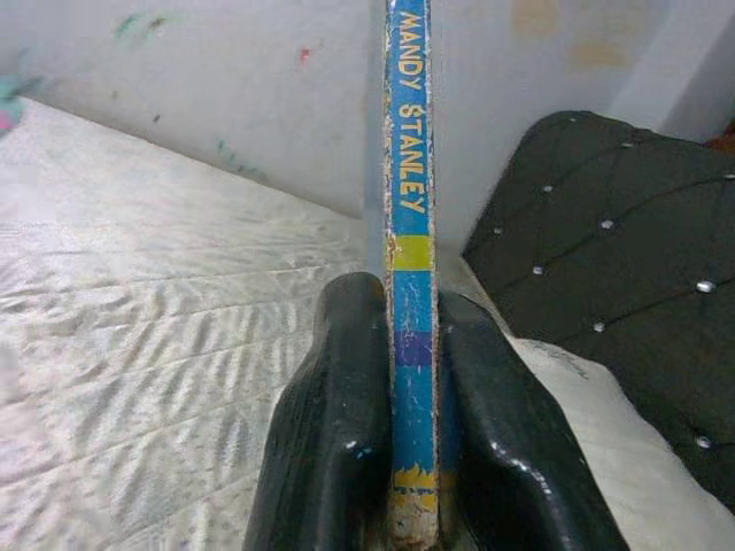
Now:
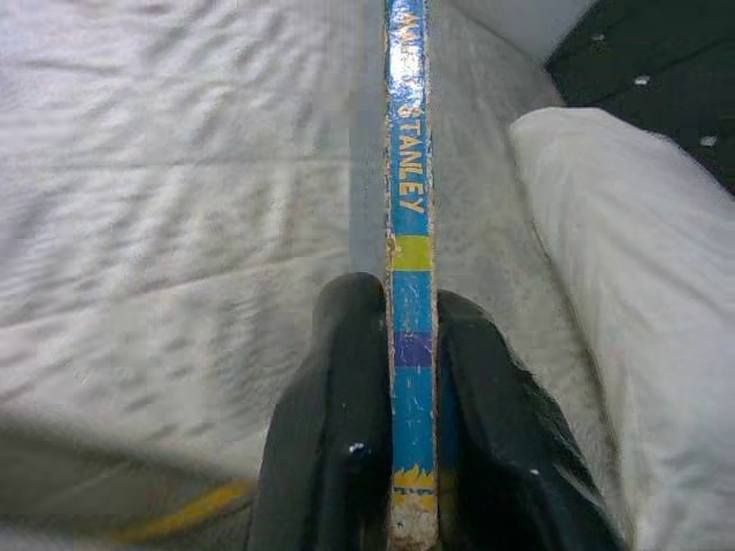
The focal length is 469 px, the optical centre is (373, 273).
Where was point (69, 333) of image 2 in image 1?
out of view
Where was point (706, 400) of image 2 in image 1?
out of view
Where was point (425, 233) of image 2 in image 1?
moved
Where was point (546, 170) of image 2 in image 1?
hidden
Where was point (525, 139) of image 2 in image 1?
hidden
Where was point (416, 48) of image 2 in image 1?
moved
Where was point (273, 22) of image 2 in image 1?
[198, 331]
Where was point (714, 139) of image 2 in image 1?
[605, 325]
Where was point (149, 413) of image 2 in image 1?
out of view
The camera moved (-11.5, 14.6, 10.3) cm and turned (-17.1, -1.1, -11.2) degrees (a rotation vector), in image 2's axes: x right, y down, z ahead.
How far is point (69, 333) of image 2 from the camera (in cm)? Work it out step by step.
Match in image 1: out of view, so can't triangulate
Depth ≈ 23.5 cm
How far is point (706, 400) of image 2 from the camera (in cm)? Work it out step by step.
Match in image 1: out of view, so can't triangulate
Depth ≈ 37.4 cm
